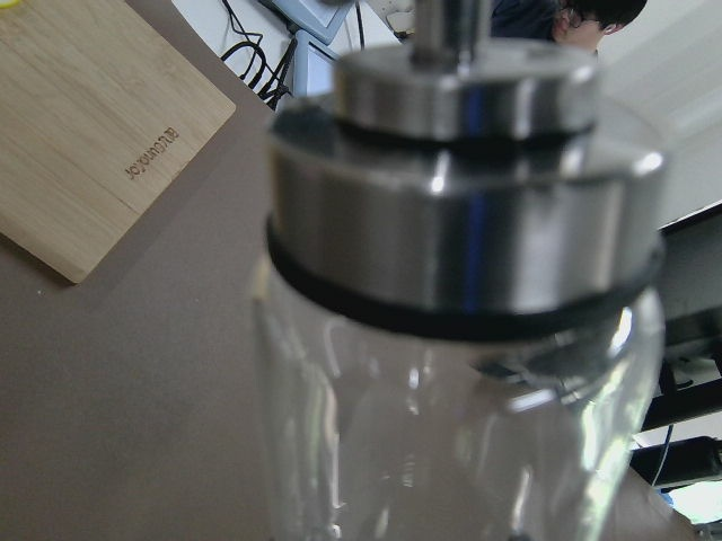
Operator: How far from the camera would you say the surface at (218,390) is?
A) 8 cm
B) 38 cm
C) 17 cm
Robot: B) 38 cm
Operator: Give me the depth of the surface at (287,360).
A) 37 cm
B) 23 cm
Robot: A) 37 cm
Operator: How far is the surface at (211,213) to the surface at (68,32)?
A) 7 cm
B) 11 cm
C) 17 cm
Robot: C) 17 cm
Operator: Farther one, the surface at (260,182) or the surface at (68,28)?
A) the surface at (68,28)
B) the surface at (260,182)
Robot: B) the surface at (260,182)
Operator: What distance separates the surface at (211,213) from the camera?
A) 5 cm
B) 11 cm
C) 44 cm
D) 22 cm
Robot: C) 44 cm
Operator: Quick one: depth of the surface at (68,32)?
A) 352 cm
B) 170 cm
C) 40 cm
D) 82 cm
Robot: C) 40 cm
